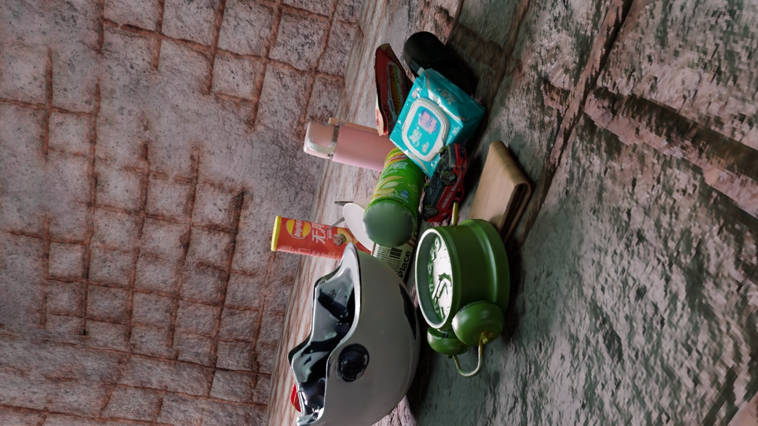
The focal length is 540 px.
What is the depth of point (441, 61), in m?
0.794
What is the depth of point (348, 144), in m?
0.931
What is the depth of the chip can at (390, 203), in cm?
78.4
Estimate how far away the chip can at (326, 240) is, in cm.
109.6
